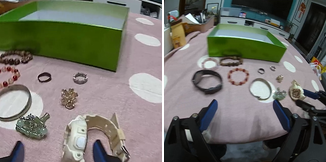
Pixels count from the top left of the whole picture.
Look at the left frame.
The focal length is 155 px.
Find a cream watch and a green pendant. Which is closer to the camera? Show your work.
Cream watch: at (83, 142), depth ≈ 12.1 cm
Green pendant: at (32, 128), depth ≈ 17.1 cm
Comparison: 12.1 < 17.1
Answer: cream watch
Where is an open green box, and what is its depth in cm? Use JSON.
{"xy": [61, 39], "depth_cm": 24.3}
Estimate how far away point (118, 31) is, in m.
0.190
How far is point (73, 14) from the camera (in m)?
0.385
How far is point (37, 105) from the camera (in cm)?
20.4
